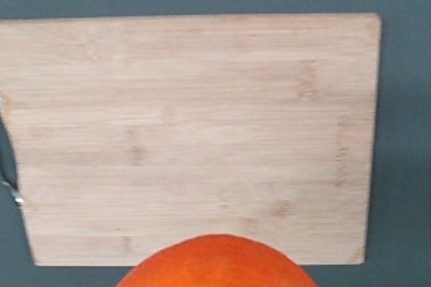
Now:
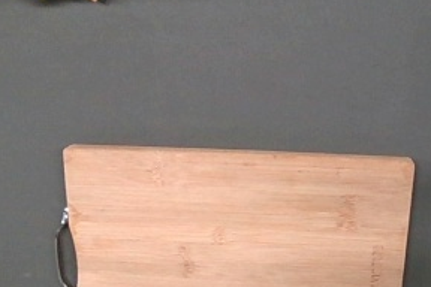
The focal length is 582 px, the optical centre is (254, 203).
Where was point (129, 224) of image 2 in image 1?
[68, 110]
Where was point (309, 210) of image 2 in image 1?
[265, 79]
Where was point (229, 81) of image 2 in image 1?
out of view
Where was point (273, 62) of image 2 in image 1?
out of view
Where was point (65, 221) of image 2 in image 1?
out of view
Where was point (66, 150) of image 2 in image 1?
out of view
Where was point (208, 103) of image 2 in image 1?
out of view
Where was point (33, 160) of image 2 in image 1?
out of view
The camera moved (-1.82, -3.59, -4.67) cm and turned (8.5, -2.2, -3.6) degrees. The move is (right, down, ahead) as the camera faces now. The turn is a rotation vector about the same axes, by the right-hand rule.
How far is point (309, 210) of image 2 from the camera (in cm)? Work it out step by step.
Match in image 1: (265, 79)
Lens distortion: small
With the camera's turn undone = (265, 79) rotated by (-8.5, 2.2, 3.6) degrees = (292, 169)
Shift in y = 169 − 210 = -41 px
Pixels from centre = 169 − 203 = -34 px
Depth = (focal length × move down − pixels from centre × move ahead) ÷ shift = (582 × (-3.59) − (-34) × (-4.67)) ÷ (-41) = (-2089.38 − 158.78) ÷ (-41) = -2248.16 ÷ (-41) = 54.8 cm
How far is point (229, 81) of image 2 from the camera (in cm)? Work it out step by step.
Match in image 1: out of view, so can't triangulate
Depth ≈ 53.0 cm
